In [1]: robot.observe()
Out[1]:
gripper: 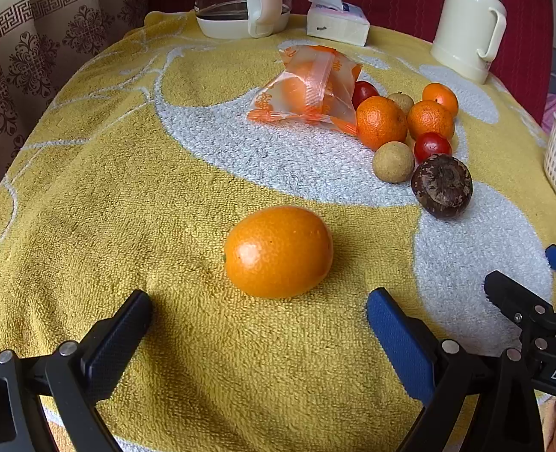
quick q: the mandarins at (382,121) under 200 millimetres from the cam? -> yep
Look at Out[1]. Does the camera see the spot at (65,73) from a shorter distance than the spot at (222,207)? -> nope
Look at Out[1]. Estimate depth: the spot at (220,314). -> 105 millimetres
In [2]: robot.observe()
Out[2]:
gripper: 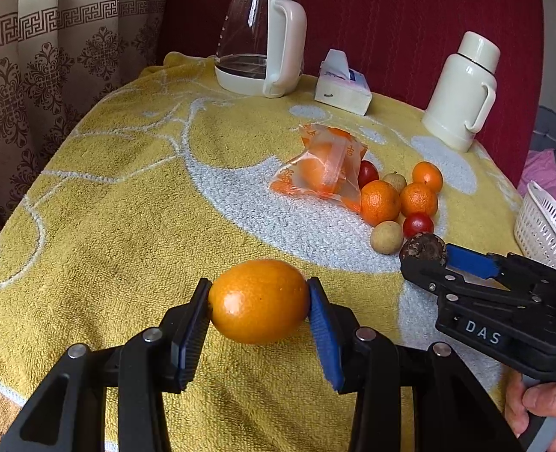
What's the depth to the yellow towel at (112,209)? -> 175 millimetres
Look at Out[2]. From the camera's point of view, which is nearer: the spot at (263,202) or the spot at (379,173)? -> the spot at (263,202)
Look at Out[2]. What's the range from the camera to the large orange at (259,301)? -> 99 millimetres
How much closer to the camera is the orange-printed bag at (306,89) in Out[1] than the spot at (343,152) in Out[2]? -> 52 millimetres
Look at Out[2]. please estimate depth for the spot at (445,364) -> 61 millimetres
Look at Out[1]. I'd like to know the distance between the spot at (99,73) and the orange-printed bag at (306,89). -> 265 millimetres
